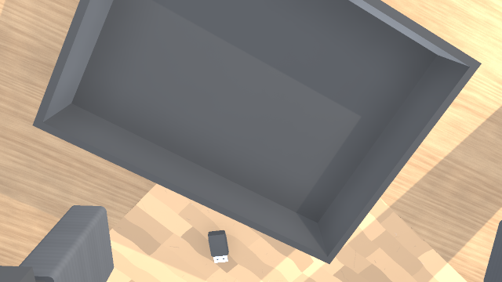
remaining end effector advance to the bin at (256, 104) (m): 0.25
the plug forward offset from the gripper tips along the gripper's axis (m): 0.25
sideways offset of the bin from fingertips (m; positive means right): -0.02
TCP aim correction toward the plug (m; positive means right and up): -0.06, -0.18
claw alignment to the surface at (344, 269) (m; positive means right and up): 0.08, -0.22
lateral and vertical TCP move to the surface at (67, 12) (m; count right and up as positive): -0.17, 0.05
